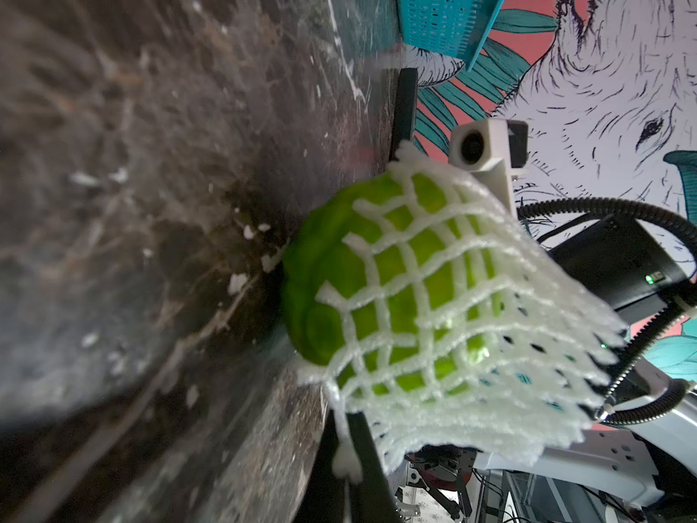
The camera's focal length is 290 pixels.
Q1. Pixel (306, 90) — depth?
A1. 11.2 centimeters or so.

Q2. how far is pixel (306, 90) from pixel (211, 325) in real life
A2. Close to 8.9 centimeters.

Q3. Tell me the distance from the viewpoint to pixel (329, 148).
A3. I'd say 14.7 centimeters.

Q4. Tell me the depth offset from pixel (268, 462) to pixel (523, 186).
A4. Estimated 51.1 centimeters.

